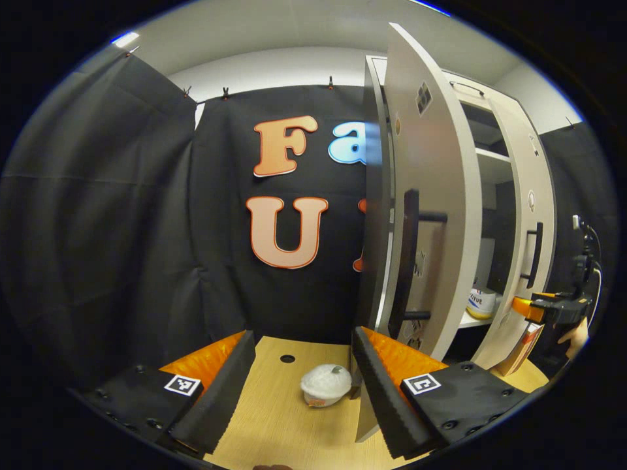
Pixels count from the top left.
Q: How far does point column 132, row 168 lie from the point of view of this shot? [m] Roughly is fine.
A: 0.47 metres
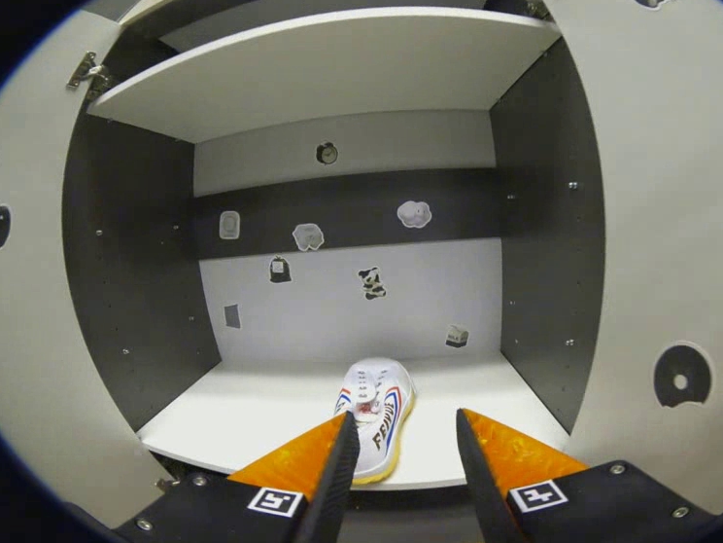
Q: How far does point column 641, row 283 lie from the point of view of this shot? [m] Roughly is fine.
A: 0.13 metres
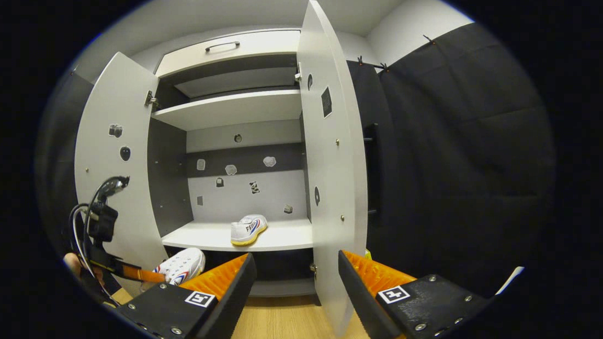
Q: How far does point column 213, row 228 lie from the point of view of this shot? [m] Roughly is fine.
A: 0.57 metres
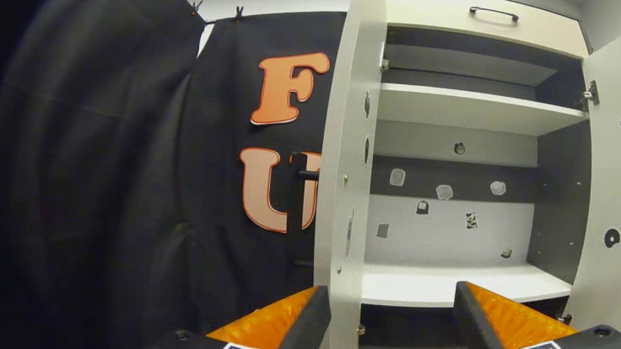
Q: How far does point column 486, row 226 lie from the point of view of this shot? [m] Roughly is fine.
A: 0.61 metres
